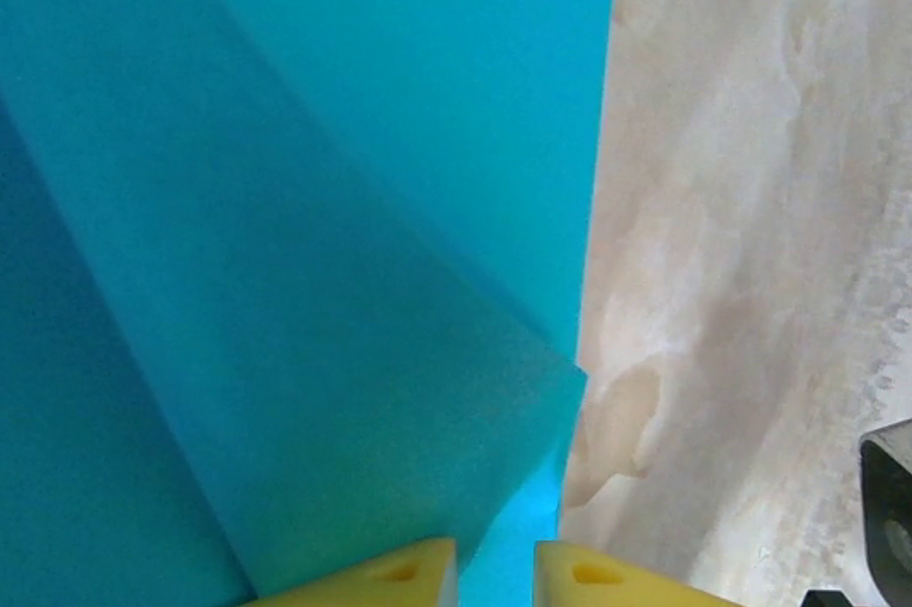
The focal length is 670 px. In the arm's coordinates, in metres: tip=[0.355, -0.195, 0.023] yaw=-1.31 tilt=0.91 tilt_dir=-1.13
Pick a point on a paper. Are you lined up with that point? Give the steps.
Paper: pixel (295, 254)
Spot straight below the gripper: (472, 561)
Error right in the picture: about -0.023 m
Error up in the picture: about 0.049 m
Picture right, in the arm's axes = (cos(yaw), sin(yaw)) = (cos(-1.31), sin(-1.31)) = (0.258, -0.966)
Picture up, in the arm's axes = (-sin(yaw), cos(yaw)) = (0.966, 0.258)
Move = error right * picture right + error up * picture up = -0.023 * (0.258, -0.966) + 0.049 * (0.966, 0.258) = (0.041, 0.035) m
Goal = tip + move = (0.355, -0.195) + (0.041, 0.035) = (0.396, -0.160) m
Distance to move = sqrt(0.041^2 + 0.035^2) = 0.054 m
Lined up (within 0.02 m)? 0.054 >= 0.02, so no
